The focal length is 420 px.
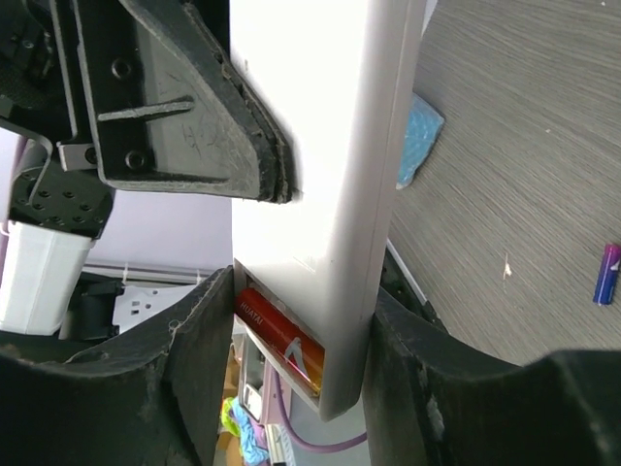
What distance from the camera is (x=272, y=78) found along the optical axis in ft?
0.310

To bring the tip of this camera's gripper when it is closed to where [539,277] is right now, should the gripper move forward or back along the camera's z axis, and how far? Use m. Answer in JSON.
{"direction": "forward", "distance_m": 0.208}

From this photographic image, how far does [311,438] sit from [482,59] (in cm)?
62.4

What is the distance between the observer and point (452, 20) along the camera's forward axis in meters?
0.508

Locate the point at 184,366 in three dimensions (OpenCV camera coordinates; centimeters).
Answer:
(-2.5, 2.7, 8.3)

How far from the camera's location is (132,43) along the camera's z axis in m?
0.135

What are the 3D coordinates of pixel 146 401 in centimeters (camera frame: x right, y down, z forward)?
(-2.5, 2.6, 6.3)

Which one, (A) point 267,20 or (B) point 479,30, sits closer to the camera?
(A) point 267,20

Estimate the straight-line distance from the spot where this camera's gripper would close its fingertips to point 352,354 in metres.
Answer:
0.049

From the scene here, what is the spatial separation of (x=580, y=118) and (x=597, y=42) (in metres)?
0.061

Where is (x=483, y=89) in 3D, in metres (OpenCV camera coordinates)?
(0.183, -0.151, 0.446)

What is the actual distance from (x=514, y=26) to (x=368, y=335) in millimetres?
428

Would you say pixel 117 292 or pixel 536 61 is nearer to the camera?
pixel 536 61

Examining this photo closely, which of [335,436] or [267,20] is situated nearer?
[267,20]

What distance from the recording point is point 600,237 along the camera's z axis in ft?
1.036

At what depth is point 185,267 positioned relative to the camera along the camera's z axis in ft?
2.616

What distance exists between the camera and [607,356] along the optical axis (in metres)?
0.035

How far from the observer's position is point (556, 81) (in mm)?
366

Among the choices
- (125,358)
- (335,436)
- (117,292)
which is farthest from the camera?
(335,436)

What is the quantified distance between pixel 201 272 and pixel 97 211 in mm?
548

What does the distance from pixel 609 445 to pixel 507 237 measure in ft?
1.297

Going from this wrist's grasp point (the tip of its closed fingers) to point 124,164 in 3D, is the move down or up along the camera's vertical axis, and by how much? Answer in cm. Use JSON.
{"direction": "up", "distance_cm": 4.1}

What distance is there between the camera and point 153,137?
0.139 metres

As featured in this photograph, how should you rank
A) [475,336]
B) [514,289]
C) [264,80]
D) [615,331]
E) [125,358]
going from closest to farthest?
[125,358]
[264,80]
[615,331]
[514,289]
[475,336]

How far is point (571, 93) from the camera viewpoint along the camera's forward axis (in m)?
0.352

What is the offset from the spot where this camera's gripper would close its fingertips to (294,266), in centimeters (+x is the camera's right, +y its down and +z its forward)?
(0.2, -0.9, -4.3)

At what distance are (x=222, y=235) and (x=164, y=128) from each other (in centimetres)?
65.4
